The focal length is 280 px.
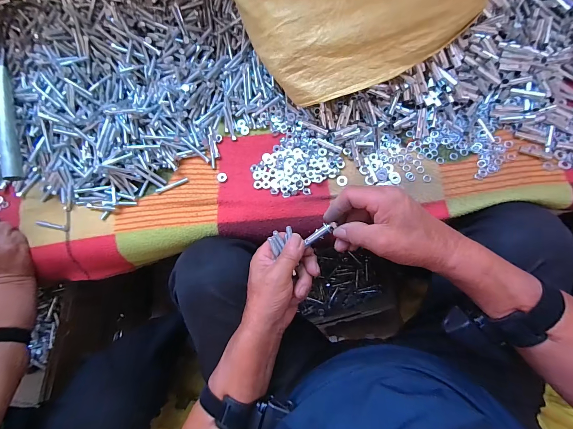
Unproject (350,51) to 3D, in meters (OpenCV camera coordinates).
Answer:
(0.087, -0.221, 0.382)

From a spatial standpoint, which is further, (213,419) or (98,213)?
(98,213)

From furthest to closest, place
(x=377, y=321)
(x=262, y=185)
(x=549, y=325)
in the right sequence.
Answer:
(x=377, y=321) > (x=262, y=185) > (x=549, y=325)

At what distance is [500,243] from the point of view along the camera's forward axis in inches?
14.97

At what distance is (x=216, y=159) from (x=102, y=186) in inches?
7.92

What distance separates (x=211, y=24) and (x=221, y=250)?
39.0cm

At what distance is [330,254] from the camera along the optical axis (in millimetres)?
727

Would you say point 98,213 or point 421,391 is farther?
point 98,213

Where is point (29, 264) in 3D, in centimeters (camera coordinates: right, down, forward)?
(-43.3, 8.5, 47.5)

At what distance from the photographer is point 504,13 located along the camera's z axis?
43.8 centimetres

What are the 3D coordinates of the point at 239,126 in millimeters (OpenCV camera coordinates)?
(-82, -153, 491)

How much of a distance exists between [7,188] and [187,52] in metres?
0.403

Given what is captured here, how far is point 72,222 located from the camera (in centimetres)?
48.8

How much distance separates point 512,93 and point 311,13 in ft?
1.110

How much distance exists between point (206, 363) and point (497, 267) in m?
0.363

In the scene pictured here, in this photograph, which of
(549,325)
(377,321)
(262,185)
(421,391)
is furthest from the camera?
(377,321)

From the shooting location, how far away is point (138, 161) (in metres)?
0.471

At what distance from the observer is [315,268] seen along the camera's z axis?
14.55 inches

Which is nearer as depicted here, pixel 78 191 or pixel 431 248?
pixel 431 248

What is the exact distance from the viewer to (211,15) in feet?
1.604

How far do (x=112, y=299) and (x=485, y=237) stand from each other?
2.502 feet

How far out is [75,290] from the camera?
0.564 metres

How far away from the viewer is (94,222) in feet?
1.581
